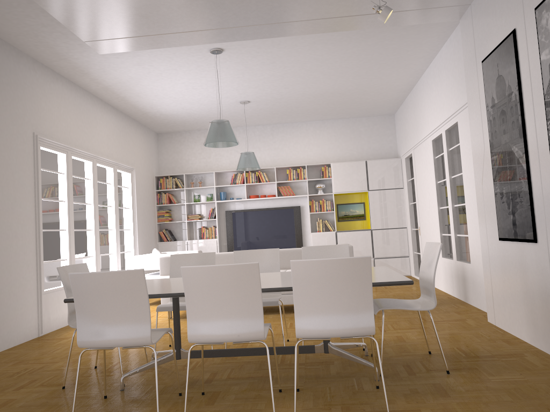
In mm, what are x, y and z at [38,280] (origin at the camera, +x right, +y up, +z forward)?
(-2899, -1042, 5847)

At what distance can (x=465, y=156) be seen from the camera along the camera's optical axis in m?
5.93

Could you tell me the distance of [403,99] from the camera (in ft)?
30.4

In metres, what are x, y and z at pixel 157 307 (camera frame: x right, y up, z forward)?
(-1.09, -1.03, 4.41)

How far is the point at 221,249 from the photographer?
10.5 metres

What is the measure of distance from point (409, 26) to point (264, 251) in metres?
3.32

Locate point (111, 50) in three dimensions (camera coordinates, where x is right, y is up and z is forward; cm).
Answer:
(-190, 170, 555)

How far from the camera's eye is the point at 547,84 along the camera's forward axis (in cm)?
346

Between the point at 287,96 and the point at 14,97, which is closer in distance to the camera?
the point at 14,97

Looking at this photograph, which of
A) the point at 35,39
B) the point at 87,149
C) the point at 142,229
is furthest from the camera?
the point at 142,229

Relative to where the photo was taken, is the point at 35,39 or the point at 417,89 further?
the point at 417,89

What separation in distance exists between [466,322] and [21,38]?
592 centimetres

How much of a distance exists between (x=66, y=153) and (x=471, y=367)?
580 centimetres

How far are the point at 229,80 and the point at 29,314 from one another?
4.29m

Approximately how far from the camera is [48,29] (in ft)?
17.4

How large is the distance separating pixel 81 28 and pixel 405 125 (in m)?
6.43

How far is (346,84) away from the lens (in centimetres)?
806

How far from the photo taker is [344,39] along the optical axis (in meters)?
6.12

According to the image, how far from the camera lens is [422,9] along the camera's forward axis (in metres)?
5.00

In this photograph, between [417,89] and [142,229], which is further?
[142,229]

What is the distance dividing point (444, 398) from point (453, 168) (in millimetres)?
4282

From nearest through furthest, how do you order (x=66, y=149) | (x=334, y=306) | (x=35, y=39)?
(x=334, y=306) → (x=35, y=39) → (x=66, y=149)

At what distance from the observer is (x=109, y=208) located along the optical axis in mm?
8173
